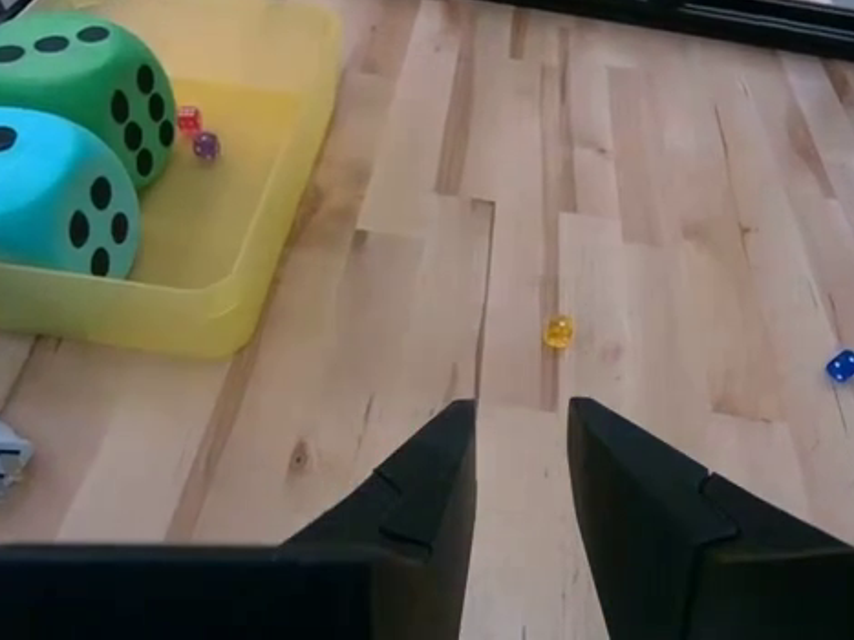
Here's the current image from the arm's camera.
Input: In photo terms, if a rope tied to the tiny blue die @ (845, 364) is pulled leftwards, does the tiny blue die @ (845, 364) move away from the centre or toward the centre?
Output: Toward the centre.
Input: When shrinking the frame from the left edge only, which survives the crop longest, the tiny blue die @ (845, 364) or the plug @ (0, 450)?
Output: The tiny blue die.
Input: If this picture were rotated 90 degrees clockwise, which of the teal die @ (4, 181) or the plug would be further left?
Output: The plug.
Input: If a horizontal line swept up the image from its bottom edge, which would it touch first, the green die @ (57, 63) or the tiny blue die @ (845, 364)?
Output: The tiny blue die.
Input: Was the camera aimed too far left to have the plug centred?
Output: No.
